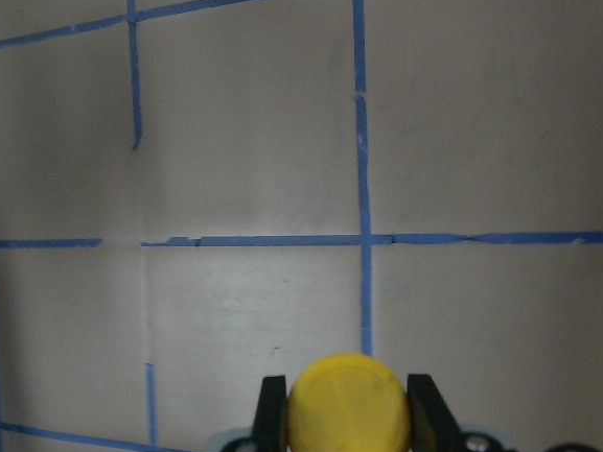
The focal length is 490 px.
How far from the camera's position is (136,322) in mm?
547

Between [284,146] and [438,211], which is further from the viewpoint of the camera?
[284,146]

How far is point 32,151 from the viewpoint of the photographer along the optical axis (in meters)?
0.58

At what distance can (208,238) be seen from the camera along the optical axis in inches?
19.99

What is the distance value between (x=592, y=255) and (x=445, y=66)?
0.20 meters

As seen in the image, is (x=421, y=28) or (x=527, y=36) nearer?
(x=527, y=36)

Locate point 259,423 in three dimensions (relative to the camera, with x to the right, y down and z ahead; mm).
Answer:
(-11, 52, 128)

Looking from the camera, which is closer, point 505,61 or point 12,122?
point 505,61

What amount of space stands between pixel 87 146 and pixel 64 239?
0.372ft

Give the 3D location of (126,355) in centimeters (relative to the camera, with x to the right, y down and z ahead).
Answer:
(-19.9, 14.8, 55.6)

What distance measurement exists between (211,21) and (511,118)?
0.30m

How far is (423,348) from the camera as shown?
443 mm

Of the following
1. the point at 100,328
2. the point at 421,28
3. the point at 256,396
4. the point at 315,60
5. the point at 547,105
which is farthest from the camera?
the point at 100,328

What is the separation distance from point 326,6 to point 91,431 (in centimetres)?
54.2

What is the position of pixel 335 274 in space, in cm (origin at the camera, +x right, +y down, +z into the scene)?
(3.3, 4.6, 46.4)

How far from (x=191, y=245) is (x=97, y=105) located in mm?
189

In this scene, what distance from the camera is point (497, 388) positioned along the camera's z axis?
0.42m

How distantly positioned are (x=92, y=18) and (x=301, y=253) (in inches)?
13.56

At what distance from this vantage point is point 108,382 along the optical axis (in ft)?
1.86

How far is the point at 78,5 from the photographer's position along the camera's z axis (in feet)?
1.76

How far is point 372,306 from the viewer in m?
0.46

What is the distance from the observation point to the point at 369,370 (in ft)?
0.50

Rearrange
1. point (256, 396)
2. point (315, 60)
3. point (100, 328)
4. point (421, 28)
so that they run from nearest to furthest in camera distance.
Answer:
point (421, 28)
point (315, 60)
point (256, 396)
point (100, 328)
